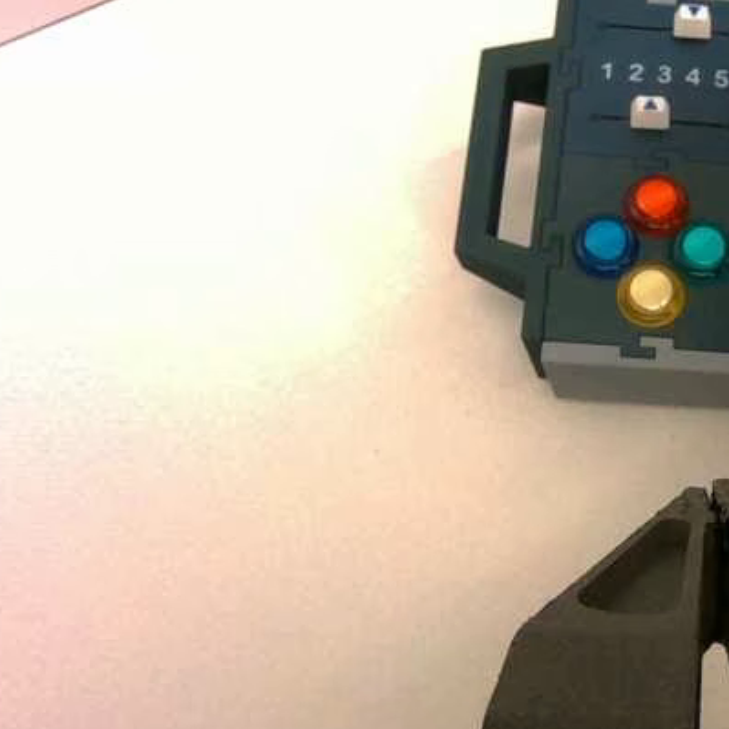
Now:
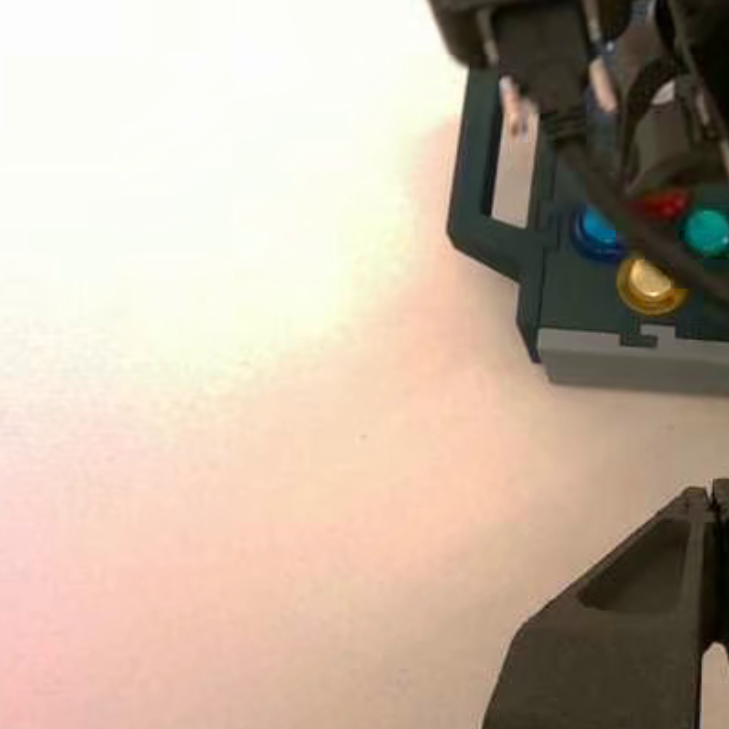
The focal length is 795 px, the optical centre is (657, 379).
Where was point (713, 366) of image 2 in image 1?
[711, 376]
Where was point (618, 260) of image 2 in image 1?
[618, 276]
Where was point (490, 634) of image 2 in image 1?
[497, 643]
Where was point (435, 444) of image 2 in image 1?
[444, 458]
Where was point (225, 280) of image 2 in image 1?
[244, 303]
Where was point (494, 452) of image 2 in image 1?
[501, 464]
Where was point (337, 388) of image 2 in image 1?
[350, 404]
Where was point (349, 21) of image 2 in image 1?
[362, 56]
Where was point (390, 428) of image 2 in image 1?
[400, 442]
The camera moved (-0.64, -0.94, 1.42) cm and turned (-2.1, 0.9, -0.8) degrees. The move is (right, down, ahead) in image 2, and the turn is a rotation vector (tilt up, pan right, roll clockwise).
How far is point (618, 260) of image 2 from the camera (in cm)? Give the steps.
Same point in image 1: (618, 276)
Lens distortion: small
Without the rotation = (618, 276) rotated by (2.1, -0.9, 0.8) degrees = (607, 245)
Disparity in y = 245 - 260 = -15 px
Pixels from centre = 245 - 379 = -134 px
Depth = (focal length * move down - pixels from centre * move ahead) / disparity = (795 * (-0.94) - (-134) * 1.42) / (-15) = (-747.3 - (-190.28)) / (-15) = -557.02 / (-15) = 37.1 cm
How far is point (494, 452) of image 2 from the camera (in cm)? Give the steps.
Same point in image 1: (501, 464)
Lens distortion: small
Without the rotation = (501, 464) rotated by (2.1, -0.9, 0.8) degrees = (488, 433)
Disparity in y = 433 - 452 = -19 px
Pixels from centre = 433 - 379 = 54 px
Depth = (focal length * move down - pixels from centre * move ahead) / disparity = (795 * (-0.94) - 54 * 1.42) / (-19) = (-747.3 - 76.68) / (-19) = -823.98 / (-19) = 43.4 cm
